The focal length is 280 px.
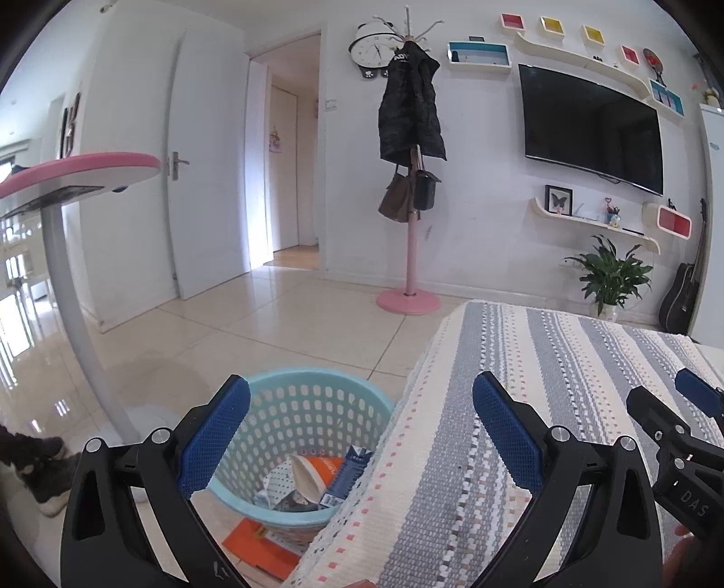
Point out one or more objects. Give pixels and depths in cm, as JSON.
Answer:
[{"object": "tiled floor", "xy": [272, 317], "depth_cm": 144.2}, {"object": "blue basket", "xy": [317, 385], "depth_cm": 43.9}, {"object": "trash", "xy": [312, 484], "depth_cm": 34.4}]

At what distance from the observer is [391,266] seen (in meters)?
1.829

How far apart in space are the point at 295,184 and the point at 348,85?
1.870m

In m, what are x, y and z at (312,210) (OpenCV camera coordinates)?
(-0.616, -1.098, 3.309)

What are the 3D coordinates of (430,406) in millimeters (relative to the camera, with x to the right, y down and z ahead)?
(72, 113, 274)

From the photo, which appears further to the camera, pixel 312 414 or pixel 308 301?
pixel 308 301

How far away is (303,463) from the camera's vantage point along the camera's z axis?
372 mm

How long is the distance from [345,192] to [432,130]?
82.2 centimetres

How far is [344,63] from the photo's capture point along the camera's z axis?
1.425m

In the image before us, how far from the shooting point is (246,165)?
2069 millimetres

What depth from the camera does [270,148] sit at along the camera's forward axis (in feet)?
8.628

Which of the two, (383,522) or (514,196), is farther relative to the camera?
(514,196)

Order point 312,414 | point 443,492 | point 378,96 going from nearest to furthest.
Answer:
point 443,492
point 312,414
point 378,96

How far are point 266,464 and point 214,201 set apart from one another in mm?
1966

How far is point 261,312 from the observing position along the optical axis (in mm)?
1499

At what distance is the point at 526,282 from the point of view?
4.980 ft

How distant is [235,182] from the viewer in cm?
197.3

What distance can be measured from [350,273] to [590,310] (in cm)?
165.7
